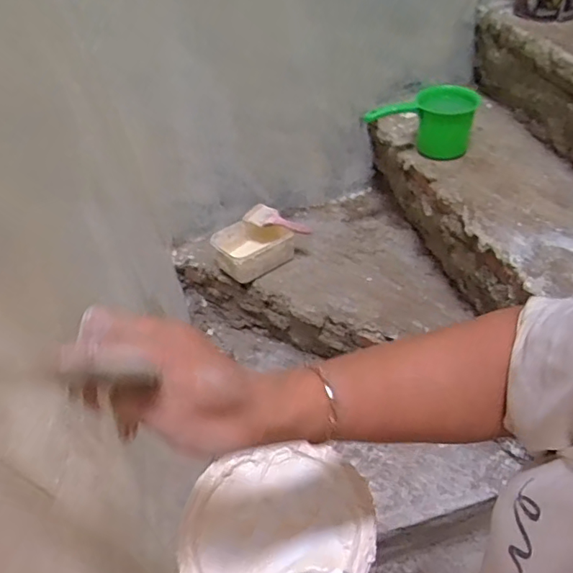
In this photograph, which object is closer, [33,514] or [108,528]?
[33,514]

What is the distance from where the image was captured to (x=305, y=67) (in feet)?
3.956

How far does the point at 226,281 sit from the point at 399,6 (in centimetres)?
73.7

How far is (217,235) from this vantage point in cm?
126.0

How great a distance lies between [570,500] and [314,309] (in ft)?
2.963

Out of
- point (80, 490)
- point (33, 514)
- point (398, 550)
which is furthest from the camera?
point (398, 550)

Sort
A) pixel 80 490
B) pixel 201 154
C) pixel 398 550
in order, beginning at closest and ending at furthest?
pixel 80 490 → pixel 398 550 → pixel 201 154

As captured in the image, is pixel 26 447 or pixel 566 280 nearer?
pixel 26 447

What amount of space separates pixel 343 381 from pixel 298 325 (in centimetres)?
92.2

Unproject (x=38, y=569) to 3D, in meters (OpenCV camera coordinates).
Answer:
(-0.172, 0.197, 0.365)

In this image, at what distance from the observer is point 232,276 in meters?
1.255

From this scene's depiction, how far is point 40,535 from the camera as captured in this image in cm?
38.4

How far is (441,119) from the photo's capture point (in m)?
1.107

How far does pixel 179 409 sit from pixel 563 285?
0.761 metres

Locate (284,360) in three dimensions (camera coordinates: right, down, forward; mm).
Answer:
(-3, 186, 1308)

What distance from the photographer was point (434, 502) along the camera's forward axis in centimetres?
100.7

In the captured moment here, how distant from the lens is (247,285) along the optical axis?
1278 mm

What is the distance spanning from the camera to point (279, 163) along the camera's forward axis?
53.42 inches

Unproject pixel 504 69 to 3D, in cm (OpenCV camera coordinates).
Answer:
(46.1, -45.7, 110.4)

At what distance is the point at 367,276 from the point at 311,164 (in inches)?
13.94

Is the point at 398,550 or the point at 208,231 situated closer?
the point at 398,550

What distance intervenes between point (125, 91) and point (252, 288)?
493 millimetres

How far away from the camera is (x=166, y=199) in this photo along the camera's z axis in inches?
50.18
